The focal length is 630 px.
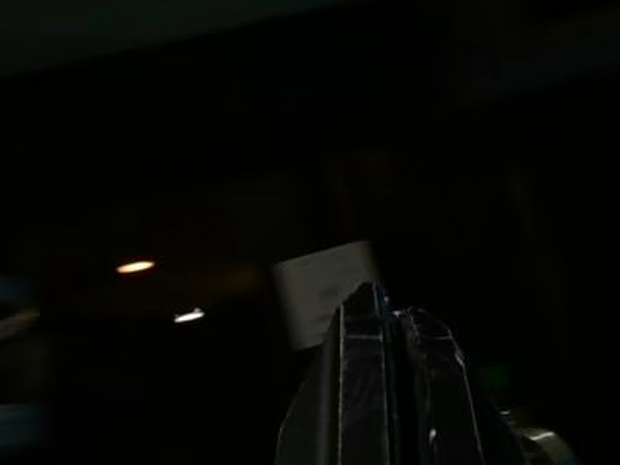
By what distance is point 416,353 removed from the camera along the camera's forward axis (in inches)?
3.27

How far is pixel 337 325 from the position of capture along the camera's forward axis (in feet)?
0.295

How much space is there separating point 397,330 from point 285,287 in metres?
0.615

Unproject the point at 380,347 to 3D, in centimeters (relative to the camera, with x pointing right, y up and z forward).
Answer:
(1.0, -1.6, 8.5)

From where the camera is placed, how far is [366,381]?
0.258 ft

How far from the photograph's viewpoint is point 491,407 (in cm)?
7.6

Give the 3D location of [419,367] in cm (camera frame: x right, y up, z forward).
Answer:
(1.4, -1.7, 8.1)

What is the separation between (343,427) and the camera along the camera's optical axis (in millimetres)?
72

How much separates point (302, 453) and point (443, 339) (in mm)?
25

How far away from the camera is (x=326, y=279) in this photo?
0.706m

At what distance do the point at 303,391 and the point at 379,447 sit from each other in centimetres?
1.6

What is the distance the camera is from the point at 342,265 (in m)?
0.712

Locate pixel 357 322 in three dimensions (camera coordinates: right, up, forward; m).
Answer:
(0.007, -0.013, 0.090)

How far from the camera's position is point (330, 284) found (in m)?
0.703

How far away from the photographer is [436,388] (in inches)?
3.04
